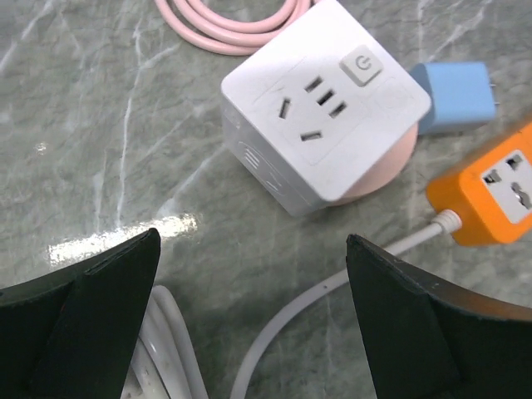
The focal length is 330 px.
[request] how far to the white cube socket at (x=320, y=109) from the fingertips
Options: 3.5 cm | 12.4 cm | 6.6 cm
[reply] 6.6 cm
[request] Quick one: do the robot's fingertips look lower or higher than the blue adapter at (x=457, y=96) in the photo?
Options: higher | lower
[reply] lower
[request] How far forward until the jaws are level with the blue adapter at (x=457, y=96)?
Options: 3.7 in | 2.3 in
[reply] 3.7 in
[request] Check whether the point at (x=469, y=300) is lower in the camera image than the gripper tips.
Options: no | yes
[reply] yes
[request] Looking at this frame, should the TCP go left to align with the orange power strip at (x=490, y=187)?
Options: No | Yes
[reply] No
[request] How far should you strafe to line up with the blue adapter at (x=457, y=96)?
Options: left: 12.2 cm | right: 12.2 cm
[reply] right: 12.2 cm
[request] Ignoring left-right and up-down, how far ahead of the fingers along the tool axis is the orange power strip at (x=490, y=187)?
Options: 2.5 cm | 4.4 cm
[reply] 4.4 cm
